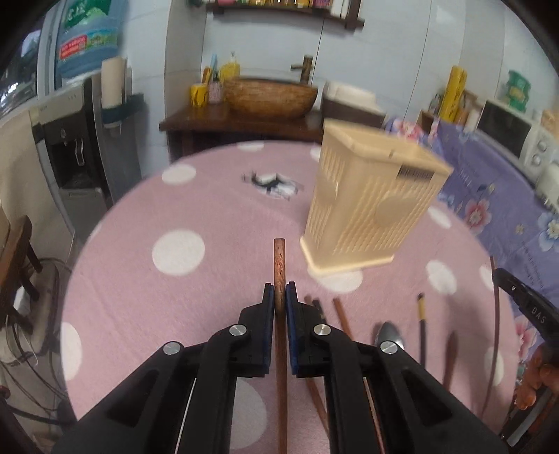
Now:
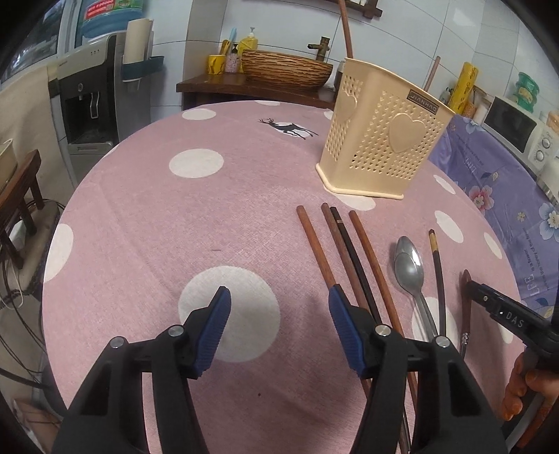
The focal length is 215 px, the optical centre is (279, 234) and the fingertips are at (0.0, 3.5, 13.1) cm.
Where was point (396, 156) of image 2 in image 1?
[385, 229]
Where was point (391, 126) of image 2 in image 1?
[378, 209]
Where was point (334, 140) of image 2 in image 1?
[316, 223]
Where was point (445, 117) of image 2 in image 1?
[441, 180]
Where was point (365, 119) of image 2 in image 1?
[349, 207]
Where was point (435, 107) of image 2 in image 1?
[430, 173]
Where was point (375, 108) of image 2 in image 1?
[359, 196]
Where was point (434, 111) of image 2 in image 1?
[428, 178]
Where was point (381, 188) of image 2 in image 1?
[369, 257]
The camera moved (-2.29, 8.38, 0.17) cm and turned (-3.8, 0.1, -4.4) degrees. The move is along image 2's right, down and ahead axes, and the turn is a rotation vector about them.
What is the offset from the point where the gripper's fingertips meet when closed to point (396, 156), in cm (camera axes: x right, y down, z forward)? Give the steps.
Match in image 1: (385, 229)
Lens distortion: too large to triangulate
Depth by eye ≈ 21.6 cm
Right of the camera ≈ 13.9 cm
Down from the camera ≈ -9.3 cm
Offset = (right, down, depth) − fingertips = (13.9, -9.3, 21.6) − (0.0, 3.5, 13.1) = (13.9, -12.8, 8.5) cm
Between the fingers? no
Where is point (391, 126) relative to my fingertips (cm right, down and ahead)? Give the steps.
Match in image 1: (378, 209)
Lens distortion: too large to triangulate
Depth by eye ≈ 18.2 cm
Right of the camera ≈ 11.7 cm
Down from the camera ≈ -11.3 cm
Offset = (right, down, depth) − fingertips = (11.7, -11.3, 18.2) − (0.0, 3.5, 13.1) = (11.7, -14.8, 5.1) cm
Between the fingers? no
